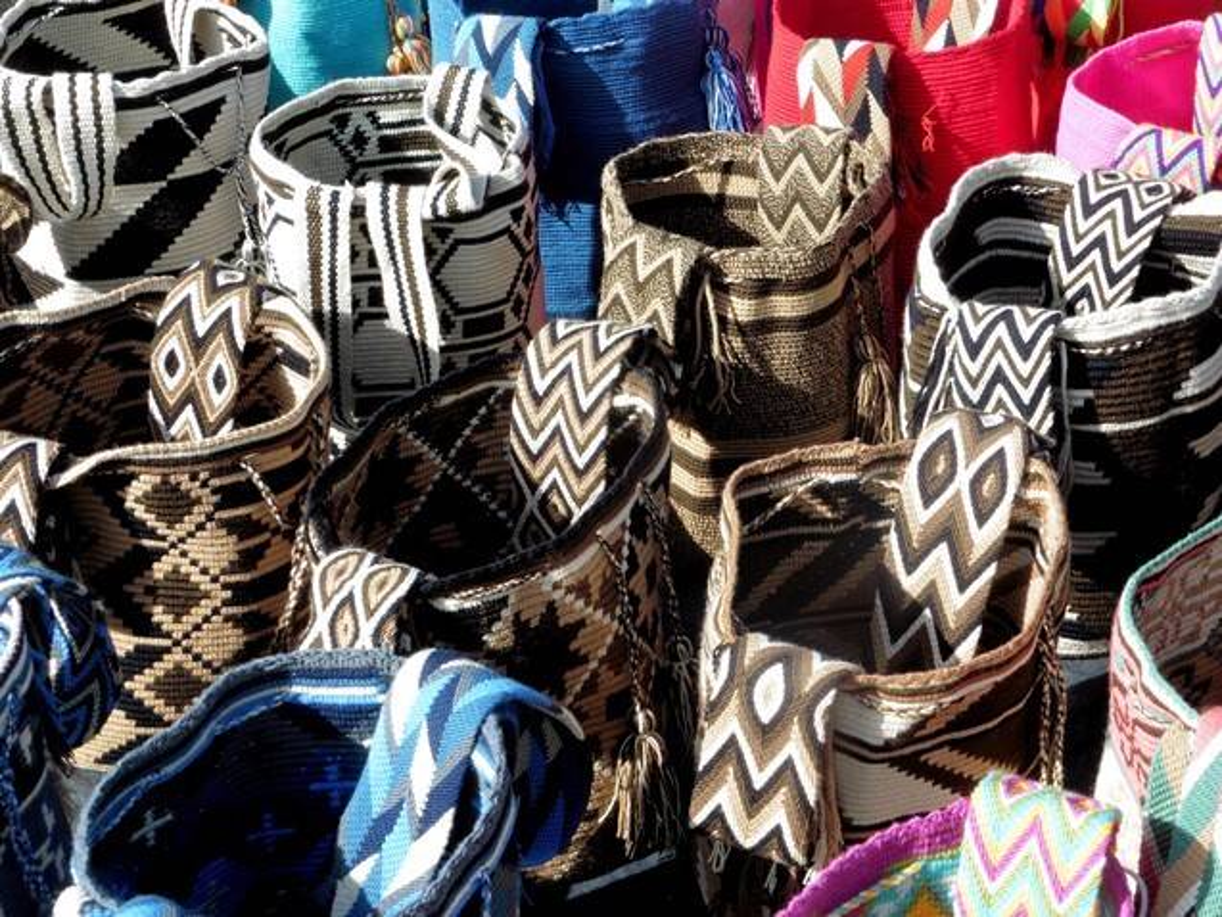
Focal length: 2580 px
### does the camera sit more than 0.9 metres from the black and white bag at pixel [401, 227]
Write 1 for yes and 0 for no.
1

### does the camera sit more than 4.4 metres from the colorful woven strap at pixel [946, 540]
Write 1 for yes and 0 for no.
0

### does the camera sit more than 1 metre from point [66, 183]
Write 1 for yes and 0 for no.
1

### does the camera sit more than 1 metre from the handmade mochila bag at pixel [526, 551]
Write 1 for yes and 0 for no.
1

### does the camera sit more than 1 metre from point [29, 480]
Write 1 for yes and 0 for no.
1

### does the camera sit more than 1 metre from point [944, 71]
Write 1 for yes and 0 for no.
1

